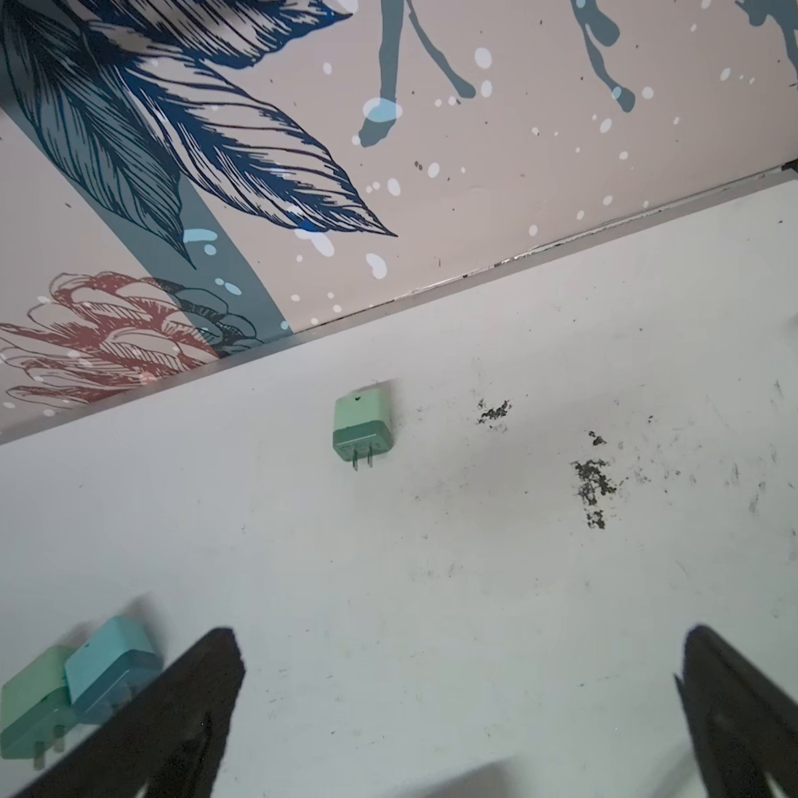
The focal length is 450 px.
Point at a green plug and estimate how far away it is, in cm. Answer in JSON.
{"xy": [362, 411], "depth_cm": 35.2}
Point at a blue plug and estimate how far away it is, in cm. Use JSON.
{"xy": [114, 666], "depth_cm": 28.4}
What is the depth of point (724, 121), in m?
0.41
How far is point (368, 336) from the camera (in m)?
0.44
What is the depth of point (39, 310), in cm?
42.2
